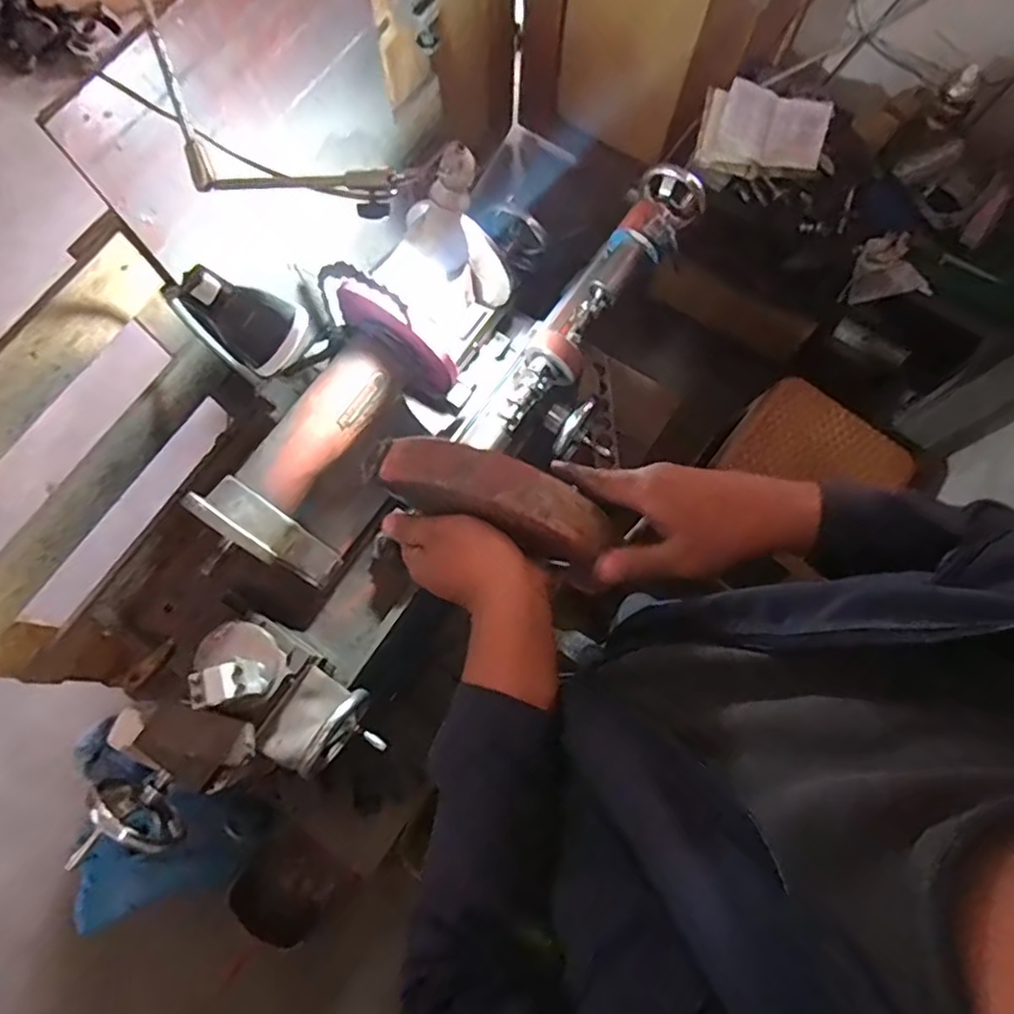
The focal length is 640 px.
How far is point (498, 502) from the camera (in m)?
0.454
